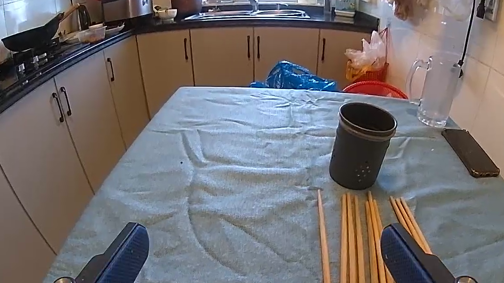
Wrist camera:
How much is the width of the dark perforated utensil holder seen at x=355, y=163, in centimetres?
7.1 centimetres

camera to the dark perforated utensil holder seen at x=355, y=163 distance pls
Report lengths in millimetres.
352 millimetres

